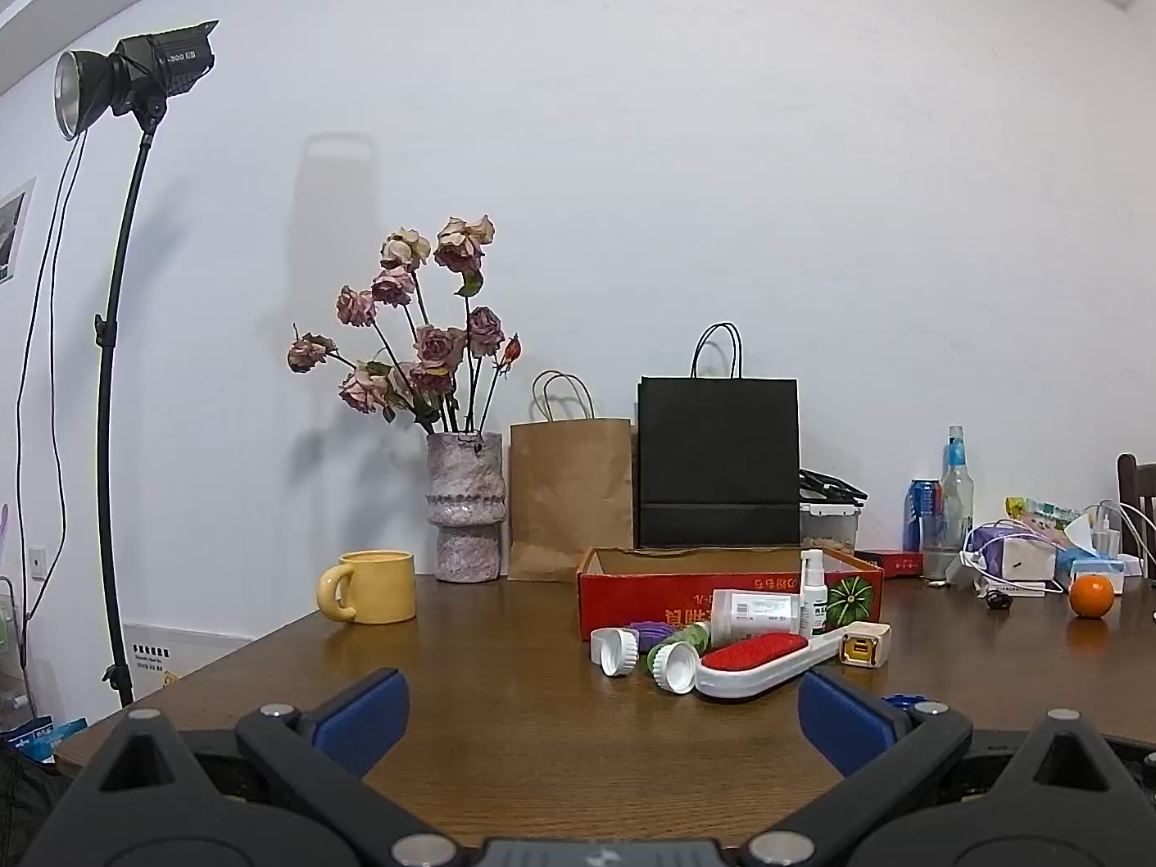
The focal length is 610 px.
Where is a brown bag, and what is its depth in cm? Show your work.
Location: (569, 468)
Edge pixels: (510, 475), (631, 476)
Apparent size = √((631 − 510)² + (476 − 475)²) = 121 px
Real size ≈ 20.6 cm
Depth = focal length × real size / apparent size = 610 × 20.6 / 121 = 103.9 cm
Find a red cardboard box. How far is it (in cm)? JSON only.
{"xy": [624, 587], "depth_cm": 60.6}
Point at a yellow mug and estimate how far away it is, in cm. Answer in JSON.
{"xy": [378, 579], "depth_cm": 67.5}
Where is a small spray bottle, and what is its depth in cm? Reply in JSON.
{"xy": [811, 560], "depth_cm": 58.3}
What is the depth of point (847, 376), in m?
1.02
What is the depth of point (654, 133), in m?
1.00
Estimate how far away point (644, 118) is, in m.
0.99
